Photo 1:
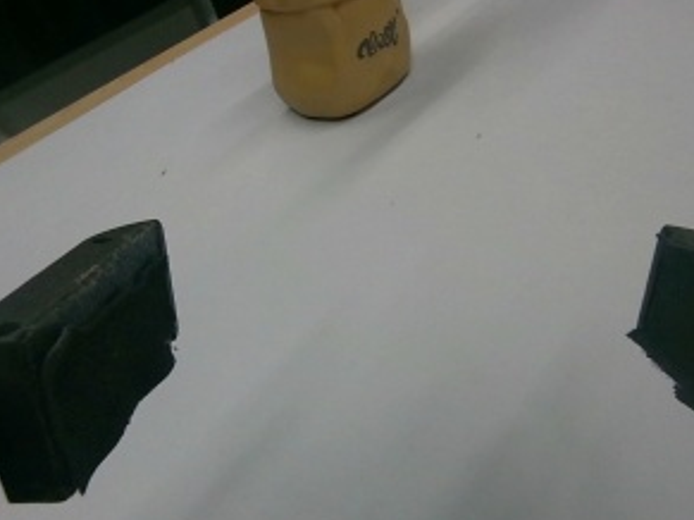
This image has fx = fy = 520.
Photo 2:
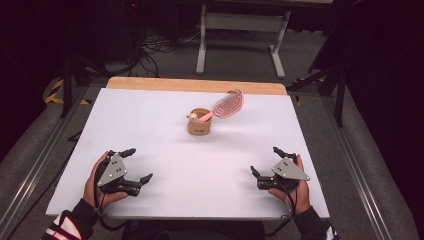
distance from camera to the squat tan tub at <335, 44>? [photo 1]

264 mm

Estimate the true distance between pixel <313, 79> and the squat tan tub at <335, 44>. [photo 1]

23 mm

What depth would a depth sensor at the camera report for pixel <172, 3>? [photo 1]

1707 mm

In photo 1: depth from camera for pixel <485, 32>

331 mm

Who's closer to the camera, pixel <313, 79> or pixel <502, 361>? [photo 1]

Pixel <502, 361>

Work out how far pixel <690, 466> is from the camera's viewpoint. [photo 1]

124 mm

